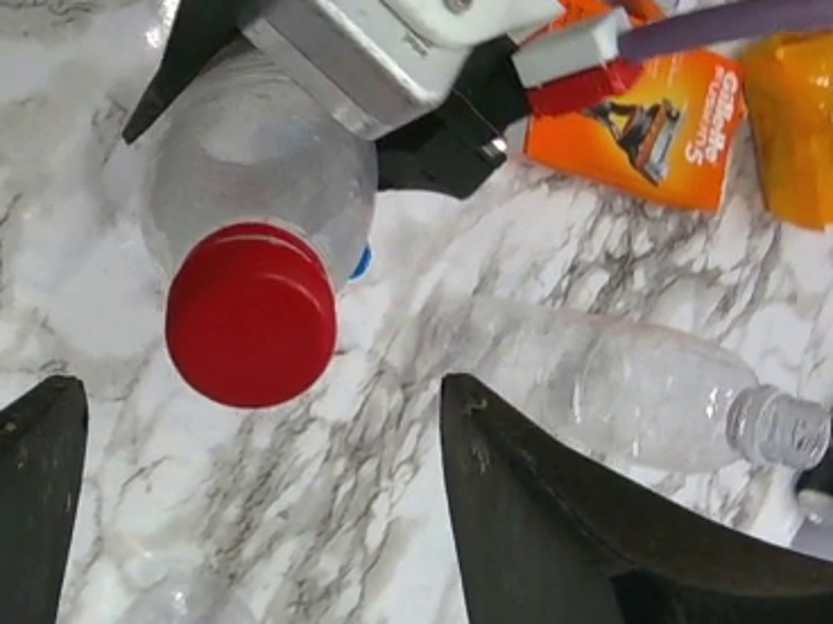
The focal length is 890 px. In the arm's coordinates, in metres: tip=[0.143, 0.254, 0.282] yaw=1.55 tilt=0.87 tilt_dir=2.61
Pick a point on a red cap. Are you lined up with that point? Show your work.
Red cap: pixel (252, 297)
Where the gripper would land if lowered vertically: (215, 376)
Error right in the image ~ 0.005 m
Error up in the image ~ 0.015 m
Image right, in the arm's axes = (cos(yaw), sin(yaw)) = (cos(1.55), sin(1.55)) = (0.021, 1.000)
Image up, in the arm's axes = (-sin(yaw), cos(yaw)) = (-1.000, 0.021)
Move = error right * image right + error up * image up = 0.005 * (0.021, 1.000) + 0.015 * (-1.000, 0.021) = (-0.015, 0.005) m
Goal = tip + move = (0.143, 0.254) + (-0.015, 0.005) = (0.128, 0.259) m
Distance to move = sqrt((-0.015)**2 + 0.005**2) = 0.016 m
Lined up (within 0.02 m)? 0.016 < 0.02, so yes
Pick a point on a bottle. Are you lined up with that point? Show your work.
Bottle: pixel (256, 186)
Where the gripper would land if lowered vertically: (215, 376)
Error right in the image ~ 0.026 m
Error up in the image ~ 0.034 m
Image right, in the arm's axes = (cos(yaw), sin(yaw)) = (cos(1.55), sin(1.55)) = (0.021, 1.000)
Image up, in the arm's axes = (-sin(yaw), cos(yaw)) = (-1.000, 0.021)
Move = error right * image right + error up * image up = 0.026 * (0.021, 1.000) + 0.034 * (-1.000, 0.021) = (-0.033, 0.027) m
Goal = tip + move = (0.143, 0.254) + (-0.033, 0.027) = (0.110, 0.281) m
Distance to move = sqrt((-0.033)**2 + 0.027**2) = 0.043 m
Lined up (within 0.02 m)? 0.043 >= 0.02, so no
